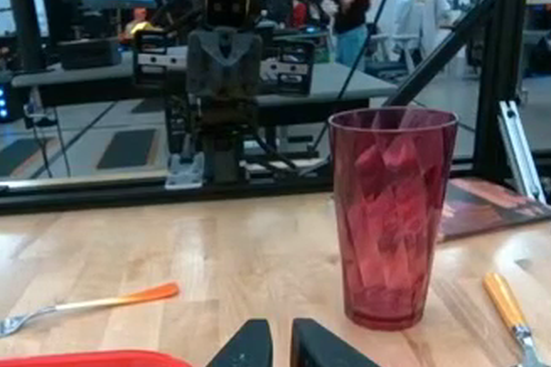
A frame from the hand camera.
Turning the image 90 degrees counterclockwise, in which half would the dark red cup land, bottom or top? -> top
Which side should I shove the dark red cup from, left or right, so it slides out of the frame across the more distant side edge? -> right
